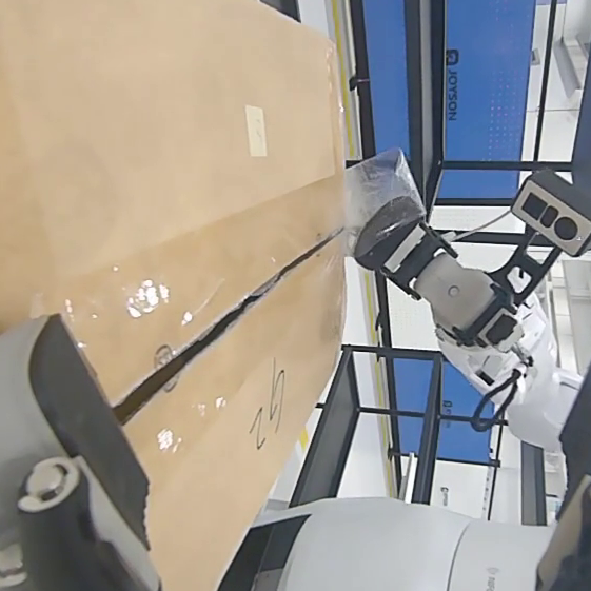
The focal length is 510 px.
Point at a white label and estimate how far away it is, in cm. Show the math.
Location: (253, 114)
Edges: (253, 106), (259, 156)
Apparent span = sqrt((259 - 253)^2 + (156 - 106)^2) = 50 px
Actual span ≈ 2.1 cm
Distance from the camera = focal length * actual span / apparent span = 510 * 2.1 / 50 = 21.4 cm
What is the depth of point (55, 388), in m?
0.087
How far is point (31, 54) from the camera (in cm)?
10.1
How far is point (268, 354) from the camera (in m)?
0.250
